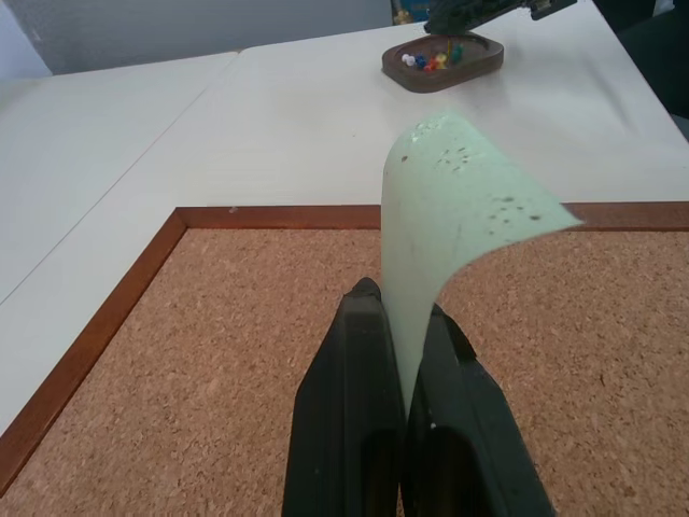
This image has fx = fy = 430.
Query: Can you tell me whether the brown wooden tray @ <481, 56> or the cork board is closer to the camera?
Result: The brown wooden tray @ <481, 56> and the cork board differ in depth, and the closer of them is the cork board.
